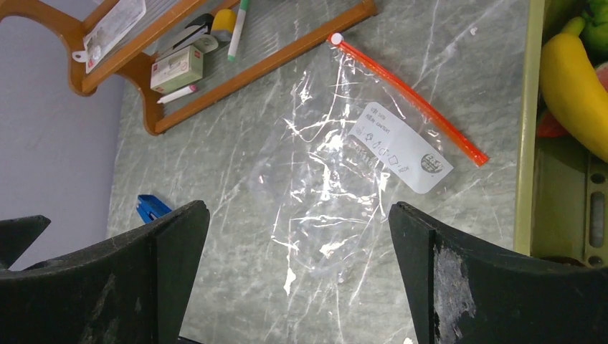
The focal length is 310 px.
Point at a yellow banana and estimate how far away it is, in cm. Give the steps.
Pixel: (575, 94)
Opposite edges: (556, 35), (594, 153)
Size in pixels = √((594 − 556)² + (153 − 35)²) = 124 px
Actual size ≈ 10.7 cm
Depth = focal length × actual size ÷ size in pixels = 310 × 10.7 ÷ 124 = 26.8 cm
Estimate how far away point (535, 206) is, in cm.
30.3
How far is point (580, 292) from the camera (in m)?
0.046
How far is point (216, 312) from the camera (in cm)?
51.5
